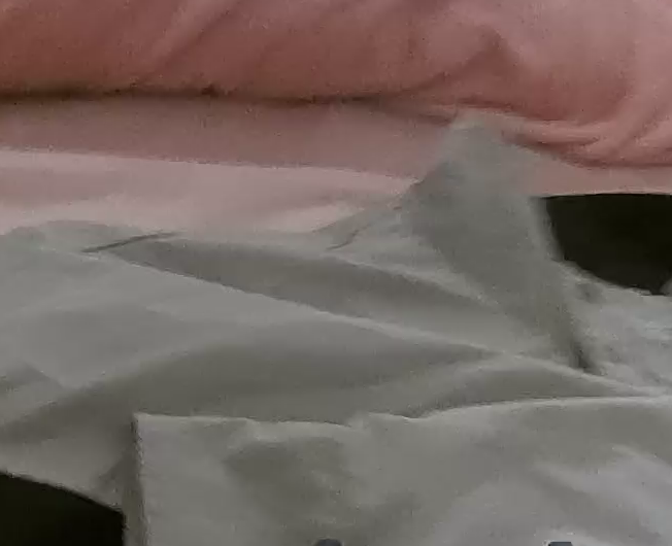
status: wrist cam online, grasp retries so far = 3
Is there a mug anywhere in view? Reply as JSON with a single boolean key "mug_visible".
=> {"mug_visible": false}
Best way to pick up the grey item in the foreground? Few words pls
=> Pinch a raised fold, lift gently
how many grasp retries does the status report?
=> The status reports 3 grasp retries so far.
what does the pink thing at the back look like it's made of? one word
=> Fabric
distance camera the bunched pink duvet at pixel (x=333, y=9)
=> about 46.4 cm
